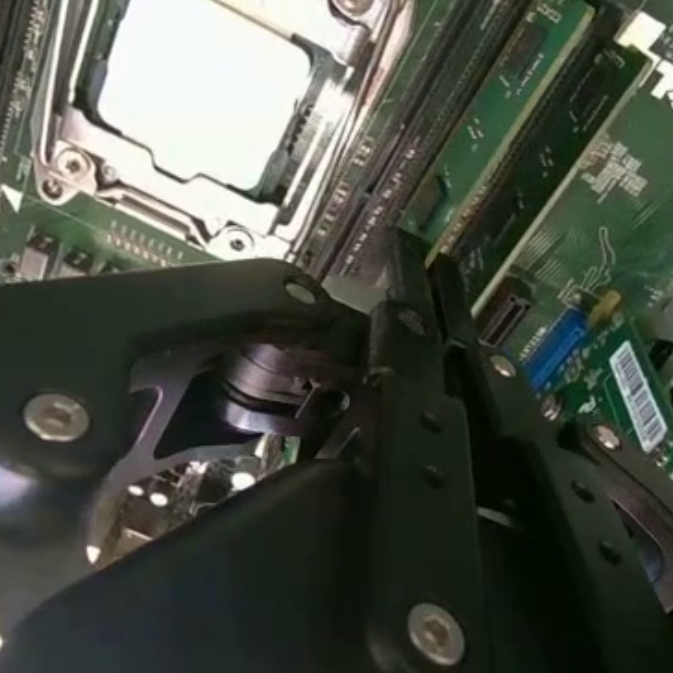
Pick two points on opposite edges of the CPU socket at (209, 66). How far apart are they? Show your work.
Actual size ≈ 7.7 cm
Edges: (53, 29), (373, 106)
Apparent size = √((373 − 53)² + (106 − 29)²) = 329 px
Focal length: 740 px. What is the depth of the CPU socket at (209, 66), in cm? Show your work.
Depth = focal length × actual size ÷ apparent size = 740 × 7.7 ÷ 329 = 17.3 cm
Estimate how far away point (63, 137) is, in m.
0.182
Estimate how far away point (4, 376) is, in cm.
7.5
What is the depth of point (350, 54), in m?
0.167
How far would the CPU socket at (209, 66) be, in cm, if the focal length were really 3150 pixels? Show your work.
Depth = focal length × actual size ÷ apparent size = 3150 × 7.7 ÷ 329 = 73.7 cm
